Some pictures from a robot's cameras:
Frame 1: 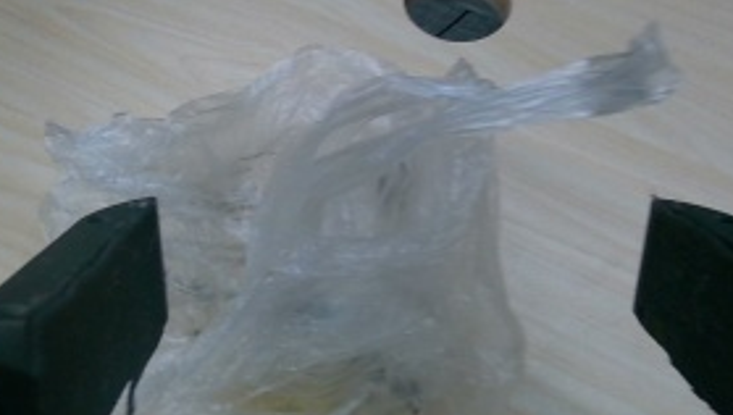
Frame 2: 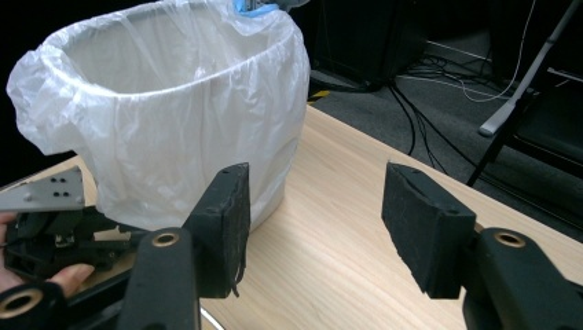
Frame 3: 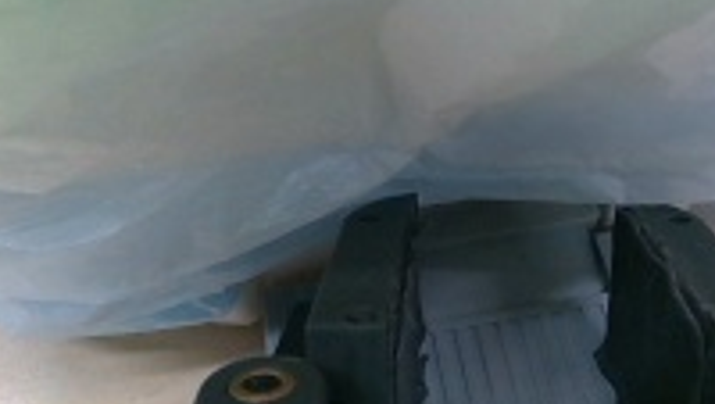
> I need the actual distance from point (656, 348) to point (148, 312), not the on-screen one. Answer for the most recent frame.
About 6.4 centimetres apart.
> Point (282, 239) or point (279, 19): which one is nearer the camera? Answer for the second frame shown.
point (279, 19)
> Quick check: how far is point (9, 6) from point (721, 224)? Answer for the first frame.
Close to 30.3 centimetres.
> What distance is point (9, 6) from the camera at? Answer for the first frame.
About 26.4 centimetres from the camera.
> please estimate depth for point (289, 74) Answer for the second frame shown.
Maybe 25.9 centimetres.
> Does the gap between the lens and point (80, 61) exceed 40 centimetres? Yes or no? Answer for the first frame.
No
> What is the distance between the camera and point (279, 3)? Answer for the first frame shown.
The depth is 26.4 centimetres.
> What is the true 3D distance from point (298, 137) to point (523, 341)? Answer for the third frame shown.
About 4.2 centimetres, straight-line.
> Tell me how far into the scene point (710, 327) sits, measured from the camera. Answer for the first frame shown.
Roughly 8.2 centimetres.
